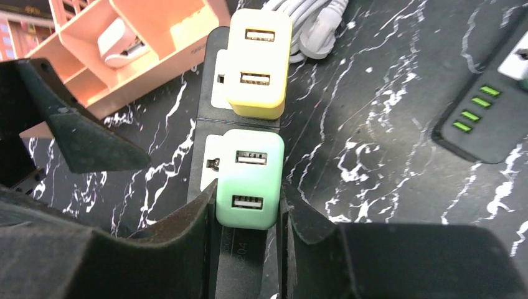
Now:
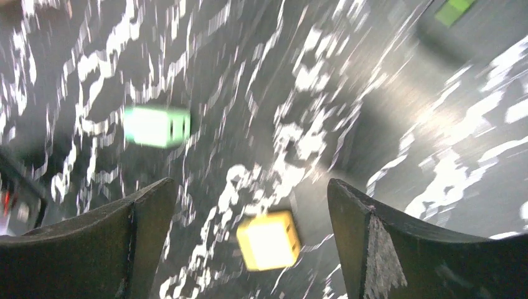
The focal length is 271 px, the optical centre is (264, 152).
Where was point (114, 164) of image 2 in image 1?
hidden
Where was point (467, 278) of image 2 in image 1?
on the gripper
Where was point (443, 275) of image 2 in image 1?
on the gripper
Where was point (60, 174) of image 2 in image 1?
hidden
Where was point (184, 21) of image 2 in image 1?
hidden
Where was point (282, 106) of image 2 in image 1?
[330, 199]
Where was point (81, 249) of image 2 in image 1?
on the gripper
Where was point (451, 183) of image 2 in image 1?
hidden
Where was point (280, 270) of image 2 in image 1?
out of view
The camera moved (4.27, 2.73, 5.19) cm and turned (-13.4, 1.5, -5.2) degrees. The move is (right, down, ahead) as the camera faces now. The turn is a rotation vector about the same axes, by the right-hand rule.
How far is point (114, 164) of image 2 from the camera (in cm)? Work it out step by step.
Same point in image 1: hidden, so can't triangulate
Depth by eye ~ 31.2 cm
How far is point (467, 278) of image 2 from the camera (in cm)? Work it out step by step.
Same point in image 1: it moves with the camera, so can't triangulate
Depth by eye ~ 5.3 cm
